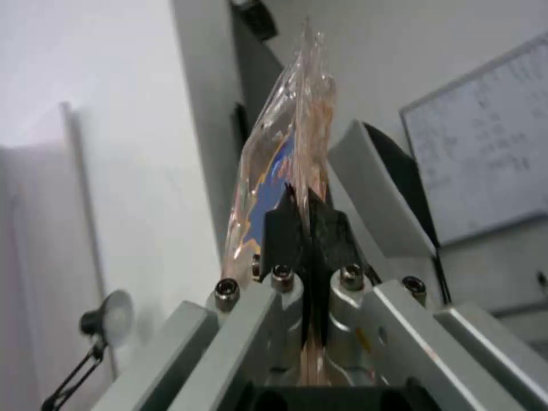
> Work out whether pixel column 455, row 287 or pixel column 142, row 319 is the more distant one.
pixel column 455, row 287
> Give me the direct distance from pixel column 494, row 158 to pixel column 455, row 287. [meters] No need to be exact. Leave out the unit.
0.9
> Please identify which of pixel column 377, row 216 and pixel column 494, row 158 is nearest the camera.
pixel column 377, row 216
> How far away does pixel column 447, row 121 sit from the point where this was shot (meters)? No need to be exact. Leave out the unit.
2.3
